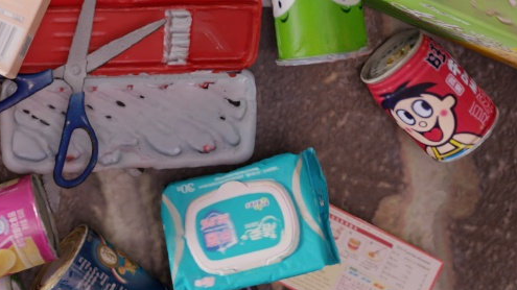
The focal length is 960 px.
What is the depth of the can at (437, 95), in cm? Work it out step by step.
Edges: (380, 45), (480, 145)
Actual size ≈ 11.3 cm
Size in the image = √((480 - 380)² + (145 - 45)²) = 141 px
Distance = focal length · actual size / size in the image = 960 · 11.3 / 141 = 76.9 cm
